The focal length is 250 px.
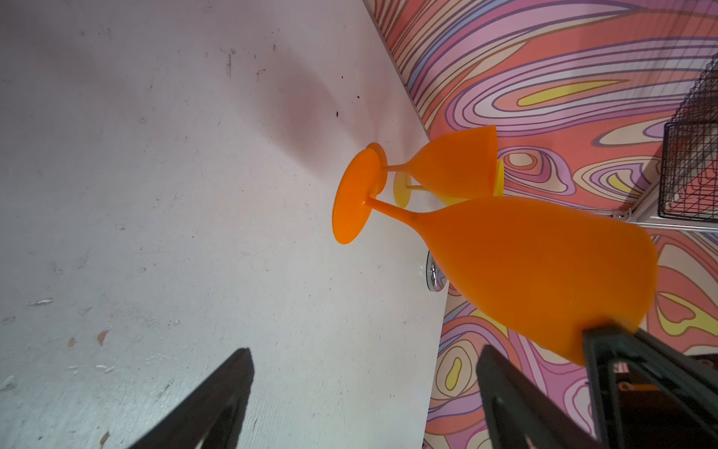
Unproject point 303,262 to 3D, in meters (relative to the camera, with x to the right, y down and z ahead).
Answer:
(-0.066, 0.045, 0.287)

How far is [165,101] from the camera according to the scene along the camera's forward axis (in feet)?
0.563

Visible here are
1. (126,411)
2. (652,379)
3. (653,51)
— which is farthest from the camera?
(653,51)

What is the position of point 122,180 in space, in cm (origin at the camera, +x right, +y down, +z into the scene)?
(-14.9, -2.4, 15.7)

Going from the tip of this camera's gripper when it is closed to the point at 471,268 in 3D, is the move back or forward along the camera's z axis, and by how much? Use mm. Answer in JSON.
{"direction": "forward", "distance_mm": 52}

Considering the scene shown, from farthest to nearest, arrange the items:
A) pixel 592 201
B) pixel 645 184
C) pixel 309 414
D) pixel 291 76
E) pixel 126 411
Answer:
pixel 592 201
pixel 645 184
pixel 309 414
pixel 291 76
pixel 126 411

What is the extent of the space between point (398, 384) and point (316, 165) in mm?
480

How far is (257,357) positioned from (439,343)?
2.428ft

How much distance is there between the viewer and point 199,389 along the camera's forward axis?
0.071 meters

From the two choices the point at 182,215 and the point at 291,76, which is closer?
the point at 182,215

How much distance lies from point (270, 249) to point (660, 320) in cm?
91.4

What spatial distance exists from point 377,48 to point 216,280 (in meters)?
0.363

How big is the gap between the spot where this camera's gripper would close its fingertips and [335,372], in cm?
30.1

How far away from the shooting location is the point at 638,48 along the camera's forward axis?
354 mm

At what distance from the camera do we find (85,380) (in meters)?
0.150

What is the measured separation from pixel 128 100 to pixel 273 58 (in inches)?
4.90

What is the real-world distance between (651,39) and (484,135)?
0.979 feet

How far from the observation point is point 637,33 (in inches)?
13.33

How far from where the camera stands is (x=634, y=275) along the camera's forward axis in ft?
0.383

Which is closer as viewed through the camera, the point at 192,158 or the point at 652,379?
the point at 652,379

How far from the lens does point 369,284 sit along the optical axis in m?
0.411

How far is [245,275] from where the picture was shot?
23.0 cm

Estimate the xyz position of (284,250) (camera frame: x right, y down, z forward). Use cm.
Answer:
(-8.1, 2.9, 26.4)

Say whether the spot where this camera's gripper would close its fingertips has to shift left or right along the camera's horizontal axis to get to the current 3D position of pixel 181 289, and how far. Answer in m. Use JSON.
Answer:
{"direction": "left", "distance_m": 0.134}

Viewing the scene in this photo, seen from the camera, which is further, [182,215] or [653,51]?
[653,51]

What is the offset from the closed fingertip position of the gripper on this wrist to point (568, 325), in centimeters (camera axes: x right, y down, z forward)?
(10.5, -0.1, 3.3)

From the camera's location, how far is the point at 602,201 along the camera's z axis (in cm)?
69.6
